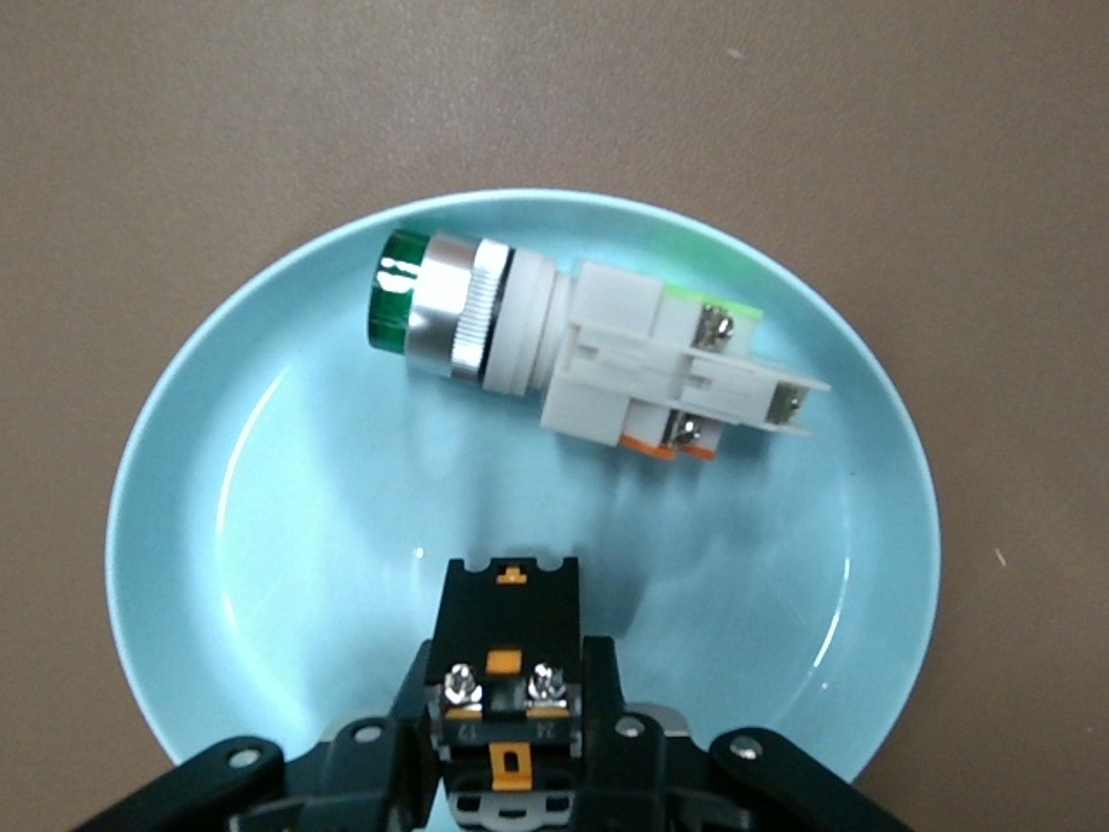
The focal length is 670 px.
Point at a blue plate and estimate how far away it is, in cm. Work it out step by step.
Location: (302, 484)
Opposite edges: (120, 469), (930, 490)
Size in the image = √((930 - 120)² + (490 - 469)²) = 810 px
Physical size ≈ 17.1 cm
Depth = focal length × physical size / size in the image = 670 × 17.1 / 810 = 14.1 cm
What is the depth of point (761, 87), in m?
0.139
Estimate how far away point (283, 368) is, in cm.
14.6
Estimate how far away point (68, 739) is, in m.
0.177
